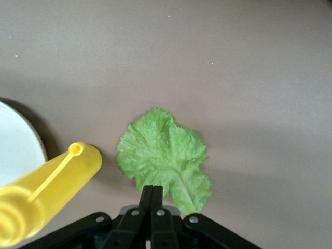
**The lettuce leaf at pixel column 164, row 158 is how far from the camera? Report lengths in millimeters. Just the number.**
263

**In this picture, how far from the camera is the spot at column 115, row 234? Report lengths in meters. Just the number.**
0.093

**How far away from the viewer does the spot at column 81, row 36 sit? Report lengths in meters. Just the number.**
0.259

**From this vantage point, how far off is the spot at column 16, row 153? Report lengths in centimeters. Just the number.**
27.9

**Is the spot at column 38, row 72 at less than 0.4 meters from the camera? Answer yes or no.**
yes

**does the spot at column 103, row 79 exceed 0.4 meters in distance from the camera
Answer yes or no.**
no

